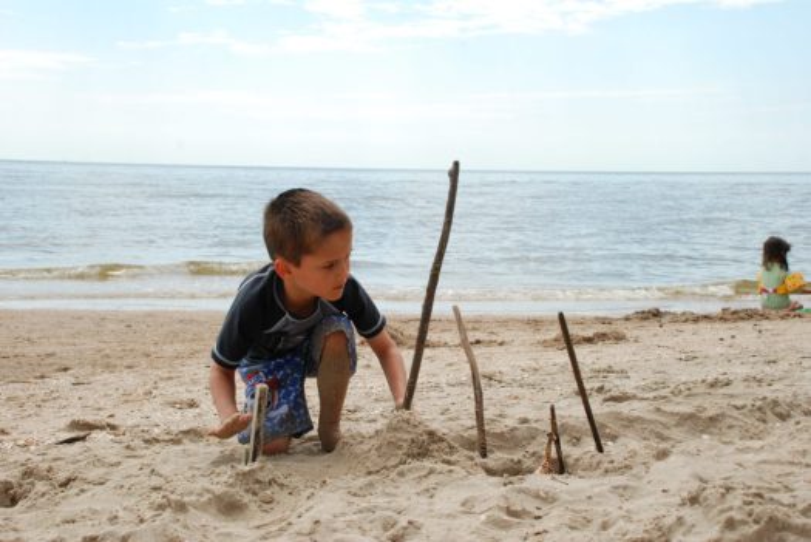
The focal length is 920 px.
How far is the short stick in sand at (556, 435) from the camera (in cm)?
329.7
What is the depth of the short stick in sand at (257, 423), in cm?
324.8
